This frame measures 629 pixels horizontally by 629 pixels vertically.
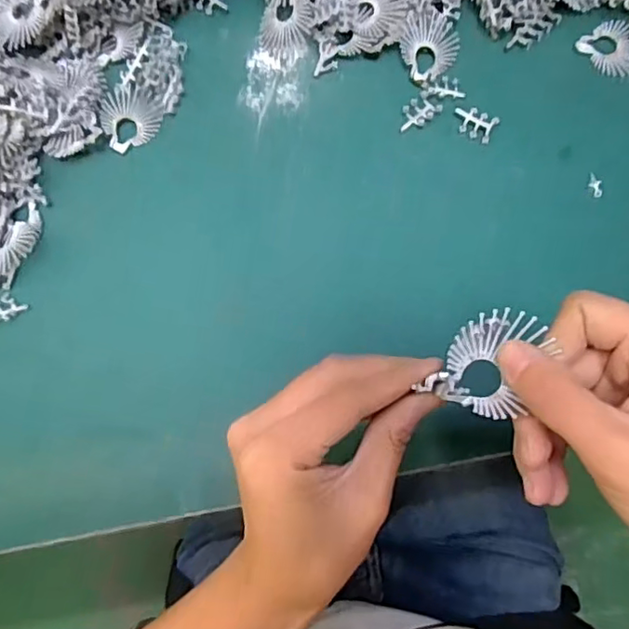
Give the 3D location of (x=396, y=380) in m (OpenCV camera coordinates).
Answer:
(0.032, 0.026, 0.229)

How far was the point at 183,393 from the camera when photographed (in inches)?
14.47

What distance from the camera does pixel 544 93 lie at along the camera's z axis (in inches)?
15.75

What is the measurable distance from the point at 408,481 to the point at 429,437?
0.439 feet

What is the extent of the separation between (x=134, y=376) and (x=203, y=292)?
2.67 inches

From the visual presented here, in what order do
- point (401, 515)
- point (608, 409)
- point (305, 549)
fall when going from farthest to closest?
point (401, 515)
point (305, 549)
point (608, 409)

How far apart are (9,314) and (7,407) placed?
0.195 ft

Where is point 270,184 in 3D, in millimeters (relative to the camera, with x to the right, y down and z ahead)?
(-29, -85, 399)

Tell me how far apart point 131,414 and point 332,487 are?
0.182m

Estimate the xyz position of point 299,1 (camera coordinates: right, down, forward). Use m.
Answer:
(-0.010, -0.208, 0.408)

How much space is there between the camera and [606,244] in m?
0.375

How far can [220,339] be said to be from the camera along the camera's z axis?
37.9cm

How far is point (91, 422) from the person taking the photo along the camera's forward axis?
36.0cm

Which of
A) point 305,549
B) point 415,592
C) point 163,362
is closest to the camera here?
point 305,549

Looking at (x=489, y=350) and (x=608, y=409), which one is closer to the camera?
(x=608, y=409)

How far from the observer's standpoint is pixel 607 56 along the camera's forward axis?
40.2 centimetres

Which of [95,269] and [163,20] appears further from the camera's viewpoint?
[163,20]

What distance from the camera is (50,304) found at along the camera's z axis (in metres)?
0.381

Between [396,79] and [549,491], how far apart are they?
11.40 inches

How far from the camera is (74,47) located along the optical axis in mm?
418

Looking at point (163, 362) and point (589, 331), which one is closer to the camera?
point (589, 331)

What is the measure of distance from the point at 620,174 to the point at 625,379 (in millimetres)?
218

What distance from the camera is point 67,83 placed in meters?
0.406
